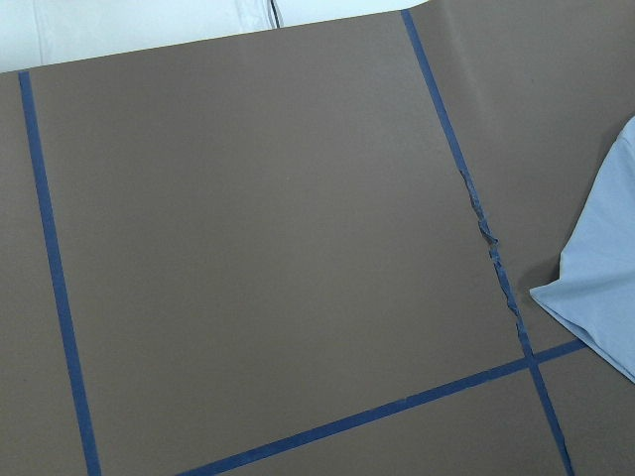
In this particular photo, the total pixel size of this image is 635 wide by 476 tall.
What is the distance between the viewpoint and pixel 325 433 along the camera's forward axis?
40.6 cm

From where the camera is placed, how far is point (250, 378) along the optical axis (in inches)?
16.03

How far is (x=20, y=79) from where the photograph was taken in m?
0.438

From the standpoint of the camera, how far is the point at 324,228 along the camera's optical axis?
44.8 cm

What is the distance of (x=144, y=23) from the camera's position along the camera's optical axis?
584 mm

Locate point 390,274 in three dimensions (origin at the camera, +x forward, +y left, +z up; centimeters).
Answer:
(44.8, -7.0, -3.3)

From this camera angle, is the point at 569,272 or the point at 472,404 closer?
the point at 472,404

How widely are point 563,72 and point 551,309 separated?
278 mm

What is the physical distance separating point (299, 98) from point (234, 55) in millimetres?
80

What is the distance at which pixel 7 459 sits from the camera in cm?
36.7

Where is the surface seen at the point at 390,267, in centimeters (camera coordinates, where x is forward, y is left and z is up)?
(44.9, -7.0, -2.6)

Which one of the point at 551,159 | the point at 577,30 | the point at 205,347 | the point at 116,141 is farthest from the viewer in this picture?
the point at 577,30

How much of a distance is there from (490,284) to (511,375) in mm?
89

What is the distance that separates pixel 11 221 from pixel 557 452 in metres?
0.542

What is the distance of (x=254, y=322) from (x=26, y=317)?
19.3cm

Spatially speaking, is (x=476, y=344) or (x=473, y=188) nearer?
(x=476, y=344)

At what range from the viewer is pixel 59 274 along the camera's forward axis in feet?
1.324

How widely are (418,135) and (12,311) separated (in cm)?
41.5

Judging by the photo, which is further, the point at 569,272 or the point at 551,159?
the point at 551,159

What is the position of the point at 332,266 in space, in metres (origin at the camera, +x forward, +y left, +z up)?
(0.441, -0.014, -0.024)

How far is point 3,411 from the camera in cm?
37.4

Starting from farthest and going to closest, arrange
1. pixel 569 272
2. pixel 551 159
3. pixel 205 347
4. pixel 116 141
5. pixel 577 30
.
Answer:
1. pixel 577 30
2. pixel 551 159
3. pixel 569 272
4. pixel 116 141
5. pixel 205 347

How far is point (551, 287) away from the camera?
462mm
